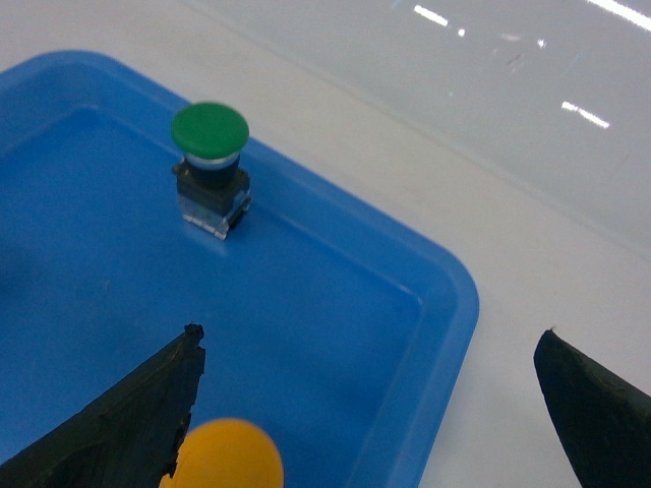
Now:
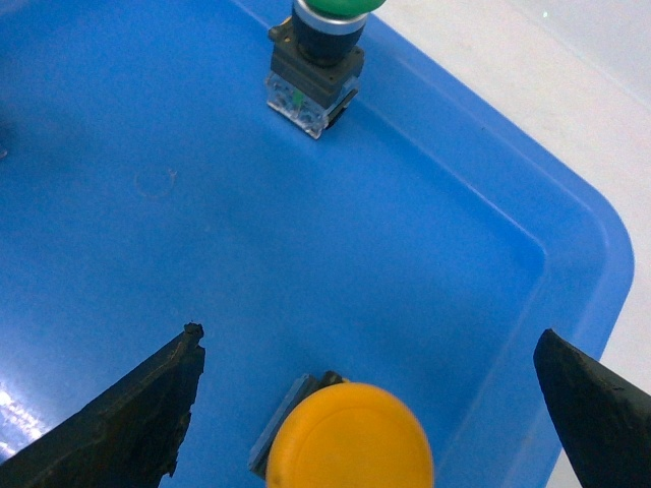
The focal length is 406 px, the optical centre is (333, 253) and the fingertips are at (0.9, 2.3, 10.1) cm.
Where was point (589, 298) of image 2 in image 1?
[446, 333]
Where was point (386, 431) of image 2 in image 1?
[246, 450]
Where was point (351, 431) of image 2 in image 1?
[219, 453]
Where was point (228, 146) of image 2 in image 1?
[151, 255]
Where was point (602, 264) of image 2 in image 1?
[455, 305]
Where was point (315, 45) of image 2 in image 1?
[204, 176]
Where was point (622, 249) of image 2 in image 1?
[467, 291]
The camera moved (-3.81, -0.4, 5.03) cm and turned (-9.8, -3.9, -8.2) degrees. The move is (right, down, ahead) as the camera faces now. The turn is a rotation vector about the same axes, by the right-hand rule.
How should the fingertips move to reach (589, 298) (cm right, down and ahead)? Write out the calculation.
Match in image 1: (446, 333)
Lens distortion: small
Without the rotation = (446, 333) rotated by (9.8, 3.9, 8.2) degrees = (466, 281)
Parallax in x = 466 - 589 = -123 px
Pixels from centre = 466 - 333 = 133 px
Depth = (focal length * move right - pixels from centre * move ahead) / parallax = (406 * (-3.81) - 133 * 5.03) / (-123) = (-1546.86 - 668.99) / (-123) = -2215.85 / (-123) = 18.0 cm
Right of the camera ~ 11.5 cm
Down from the camera ~ 2.0 cm
Offset = (right, down, depth) - fingertips = (11.5, 2.0, 18.0) - (0.9, 2.3, 10.1) = (10.6, -0.3, 7.9) cm
If I closed now, would that point be between the fingertips? no
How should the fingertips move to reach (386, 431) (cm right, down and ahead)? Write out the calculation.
Match in image 1: (246, 450)
Lens distortion: small
Without the rotation = (246, 450) rotated by (9.8, 3.9, 8.2) degrees = (259, 357)
Parallax in x = 259 - 386 = -127 px
Pixels from centre = 259 - 333 = -74 px
Depth = (focal length * move right - pixels from centre * move ahead) / parallax = (406 * (-3.81) - (-74) * 5.03) / (-127) = (-1546.86 - (-372.22)) / (-127) = -1174.64 / (-127) = 9.2 cm
Right of the camera = (x - centre x) * depth / focal length = (386 - 333) * 9.2 / 406 = 1.2 cm
Down from the camera = (y - centre y) * depth / focal length = (431 - 253) * 9.2 / 406 = 4.0 cm
Offset = (right, down, depth) - fingertips = (1.2, 4.0, 9.2) - (0.9, 2.3, 10.1) = (0.3, 1.7, -0.9) cm
If I closed now, would that point be between the fingertips? maybe
